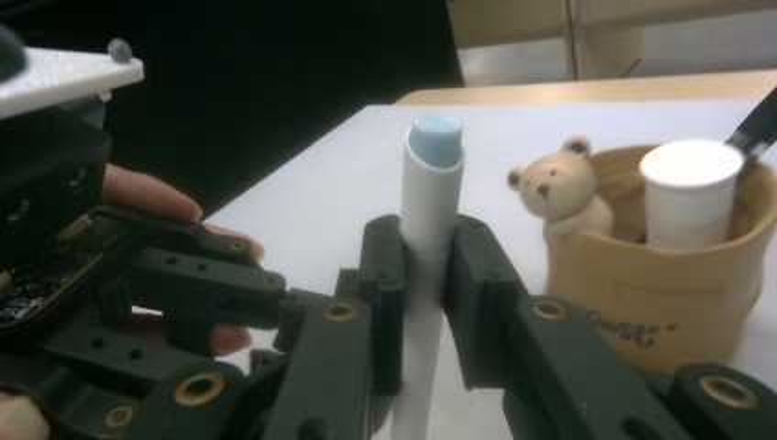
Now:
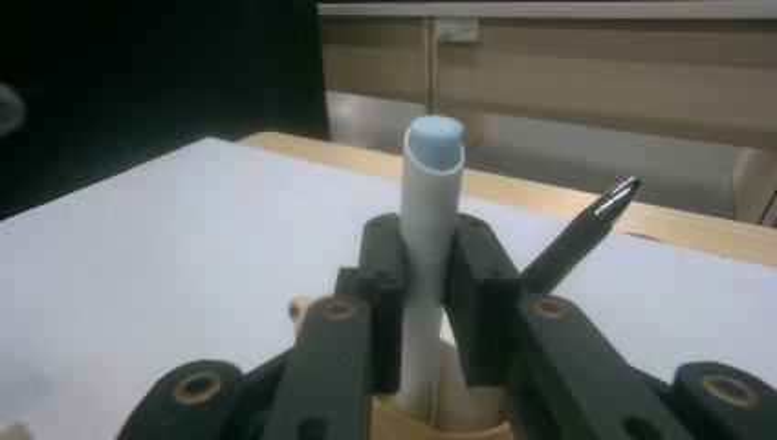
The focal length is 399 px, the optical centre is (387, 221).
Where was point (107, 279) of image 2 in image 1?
[323, 220]
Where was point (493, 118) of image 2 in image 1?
[654, 32]
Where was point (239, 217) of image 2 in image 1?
hidden
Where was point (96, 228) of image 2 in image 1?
[304, 187]
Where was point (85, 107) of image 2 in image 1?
[266, 106]
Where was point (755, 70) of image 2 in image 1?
out of view
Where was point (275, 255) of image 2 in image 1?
hidden
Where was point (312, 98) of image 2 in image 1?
[445, 54]
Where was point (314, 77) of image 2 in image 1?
[444, 36]
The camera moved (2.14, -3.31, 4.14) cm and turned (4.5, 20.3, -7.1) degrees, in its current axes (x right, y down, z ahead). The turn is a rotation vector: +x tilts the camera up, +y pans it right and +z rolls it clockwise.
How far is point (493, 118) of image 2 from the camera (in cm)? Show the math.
In image 1: (654, 32)
Lens distortion: small
Without the rotation = (654, 32) rotated by (-4.5, -20.3, 7.1) degrees = (494, 114)
Shift in y = 114 − 118 = -4 px, too small to triangulate
Estimated depth ≈ 244.4 cm
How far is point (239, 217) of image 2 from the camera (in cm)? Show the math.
In image 1: hidden, so can't triangulate
Estimated depth ≈ 37.8 cm
